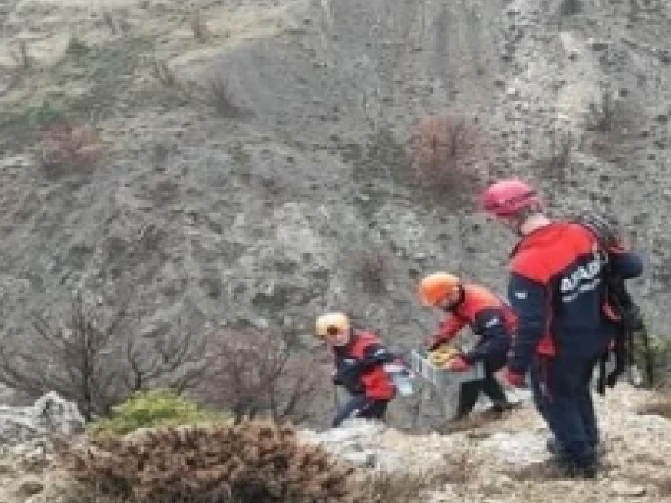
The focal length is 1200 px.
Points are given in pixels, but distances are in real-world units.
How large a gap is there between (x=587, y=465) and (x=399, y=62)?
3360 cm

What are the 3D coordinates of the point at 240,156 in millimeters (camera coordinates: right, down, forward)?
(-2617, -2706, 34642)

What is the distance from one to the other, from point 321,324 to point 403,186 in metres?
22.6

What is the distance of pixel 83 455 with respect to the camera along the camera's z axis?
7986 millimetres

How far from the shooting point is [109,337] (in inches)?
1177

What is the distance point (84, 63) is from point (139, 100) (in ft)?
12.9

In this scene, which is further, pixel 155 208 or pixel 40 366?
pixel 155 208

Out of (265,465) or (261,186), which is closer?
(265,465)

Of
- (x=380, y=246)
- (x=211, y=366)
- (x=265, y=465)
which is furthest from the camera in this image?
(x=380, y=246)

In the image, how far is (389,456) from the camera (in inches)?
372

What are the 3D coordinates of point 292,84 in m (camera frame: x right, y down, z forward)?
(-1.34, -5.38, 38.93)

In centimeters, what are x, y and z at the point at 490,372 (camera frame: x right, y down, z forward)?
(156, 121, 1191)

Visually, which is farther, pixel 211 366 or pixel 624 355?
pixel 211 366

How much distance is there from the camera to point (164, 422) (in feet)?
32.5

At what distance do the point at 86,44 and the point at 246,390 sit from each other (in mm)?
20522

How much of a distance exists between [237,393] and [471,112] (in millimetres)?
20976

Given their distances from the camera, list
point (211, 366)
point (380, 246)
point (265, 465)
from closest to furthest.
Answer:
point (265, 465) < point (211, 366) < point (380, 246)

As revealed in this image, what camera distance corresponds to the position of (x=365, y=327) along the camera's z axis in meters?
30.1

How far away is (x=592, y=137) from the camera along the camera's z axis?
38.0 metres

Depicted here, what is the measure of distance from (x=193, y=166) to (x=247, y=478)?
27152 millimetres

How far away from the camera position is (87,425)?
37.4 feet

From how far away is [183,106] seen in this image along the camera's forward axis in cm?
3660

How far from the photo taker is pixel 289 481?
750cm
